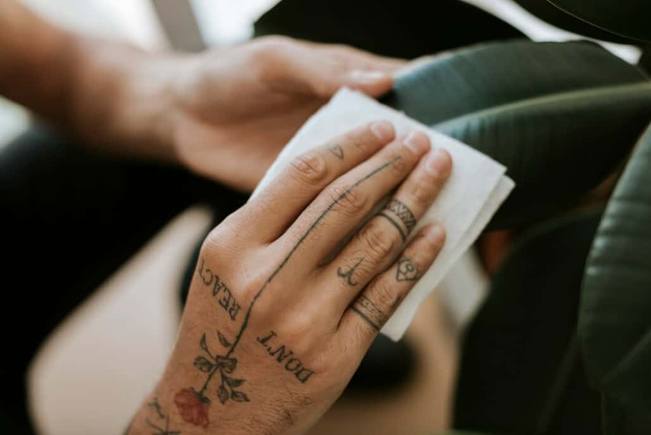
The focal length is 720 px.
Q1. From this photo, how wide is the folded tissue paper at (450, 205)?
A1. Something like 10 centimeters.

